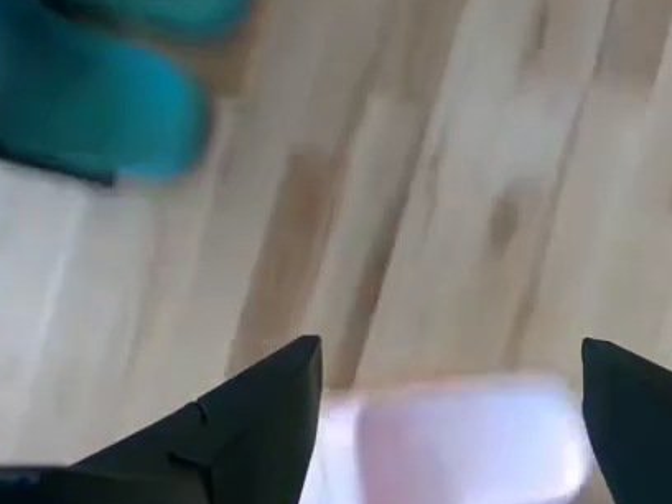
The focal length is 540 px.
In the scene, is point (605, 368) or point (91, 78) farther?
point (91, 78)

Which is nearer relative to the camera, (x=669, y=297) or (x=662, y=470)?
(x=662, y=470)

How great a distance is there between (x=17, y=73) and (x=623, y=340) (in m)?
0.439

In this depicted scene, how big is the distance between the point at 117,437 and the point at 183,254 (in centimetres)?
13.7

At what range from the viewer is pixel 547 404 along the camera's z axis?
0.315 metres

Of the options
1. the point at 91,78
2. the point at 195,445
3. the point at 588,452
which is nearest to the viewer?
the point at 195,445

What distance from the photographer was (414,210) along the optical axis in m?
0.355

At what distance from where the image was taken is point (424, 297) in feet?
1.150

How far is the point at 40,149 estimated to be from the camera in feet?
1.265

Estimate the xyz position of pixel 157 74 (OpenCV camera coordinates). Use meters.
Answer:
(-0.114, -0.114, 0.368)

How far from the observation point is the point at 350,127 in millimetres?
368

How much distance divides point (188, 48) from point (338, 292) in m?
0.201

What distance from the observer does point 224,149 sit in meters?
0.387

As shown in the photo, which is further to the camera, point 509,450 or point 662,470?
point 509,450

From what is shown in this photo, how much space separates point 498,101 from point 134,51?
0.241 m

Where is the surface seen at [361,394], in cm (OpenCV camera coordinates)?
(1.8, 9.6, 35.6)

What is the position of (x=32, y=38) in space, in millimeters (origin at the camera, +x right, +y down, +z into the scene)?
(-200, -142, 391)

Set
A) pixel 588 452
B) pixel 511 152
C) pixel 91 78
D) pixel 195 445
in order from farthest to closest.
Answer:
pixel 91 78 > pixel 511 152 > pixel 588 452 > pixel 195 445

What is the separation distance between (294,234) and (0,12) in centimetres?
24.3

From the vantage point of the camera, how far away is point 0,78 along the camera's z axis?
0.394 metres

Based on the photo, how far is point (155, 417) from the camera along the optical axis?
0.388 meters

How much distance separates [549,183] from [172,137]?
0.810 feet

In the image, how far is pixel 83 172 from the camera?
39.7 centimetres
